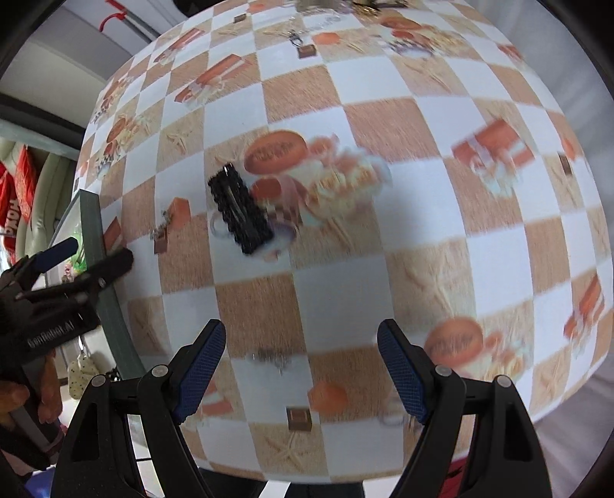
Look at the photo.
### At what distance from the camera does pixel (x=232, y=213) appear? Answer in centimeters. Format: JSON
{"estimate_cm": 17.6}

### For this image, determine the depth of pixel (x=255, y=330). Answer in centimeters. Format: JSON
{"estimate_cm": 17.8}

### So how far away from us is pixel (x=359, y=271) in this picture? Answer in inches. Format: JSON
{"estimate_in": 6.4}

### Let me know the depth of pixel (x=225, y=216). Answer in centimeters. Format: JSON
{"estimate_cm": 17.9}

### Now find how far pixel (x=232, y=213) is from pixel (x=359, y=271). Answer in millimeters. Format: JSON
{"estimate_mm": 105}

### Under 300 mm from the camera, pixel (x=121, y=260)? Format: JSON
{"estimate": true}

